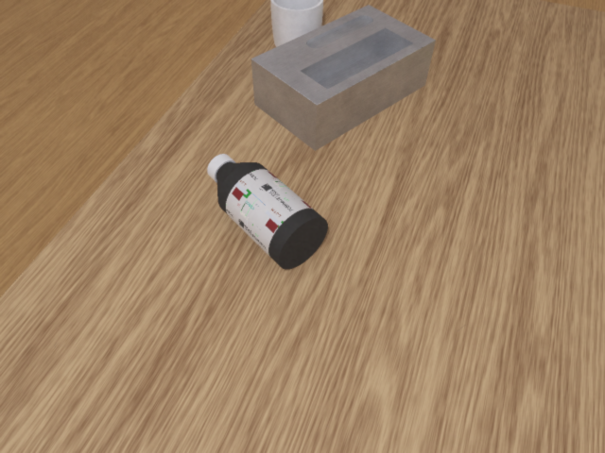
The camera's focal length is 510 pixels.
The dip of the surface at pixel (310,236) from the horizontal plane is 90°.
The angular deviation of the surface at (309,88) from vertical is 90°.
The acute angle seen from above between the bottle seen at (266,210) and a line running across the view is 49°.
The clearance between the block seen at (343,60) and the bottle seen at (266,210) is 89 mm.
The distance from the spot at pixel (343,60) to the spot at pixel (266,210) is 273 mm.
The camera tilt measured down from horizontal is 51°.
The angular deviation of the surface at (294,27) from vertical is 1°.
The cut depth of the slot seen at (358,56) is 30 mm.
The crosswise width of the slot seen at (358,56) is 48 mm.
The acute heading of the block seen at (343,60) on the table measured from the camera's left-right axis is 41°.
